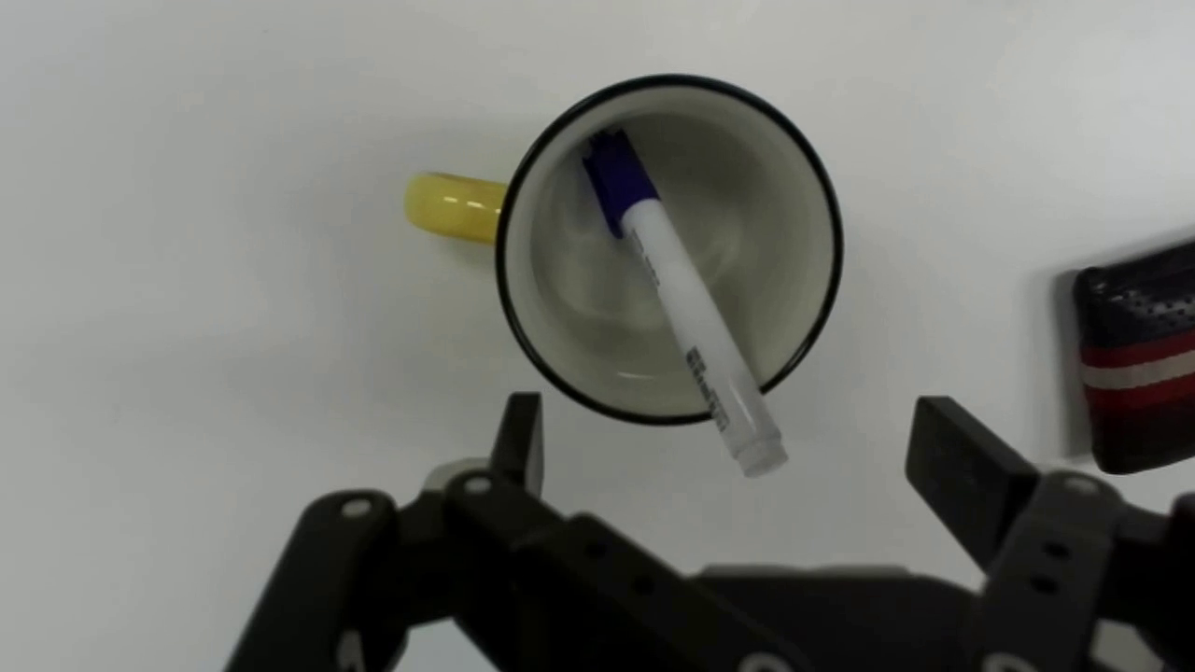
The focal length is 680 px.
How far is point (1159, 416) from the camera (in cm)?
28.0
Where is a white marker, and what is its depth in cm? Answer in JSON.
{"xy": [695, 317], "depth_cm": 19.9}
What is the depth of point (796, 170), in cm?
18.7
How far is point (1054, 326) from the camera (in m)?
0.291
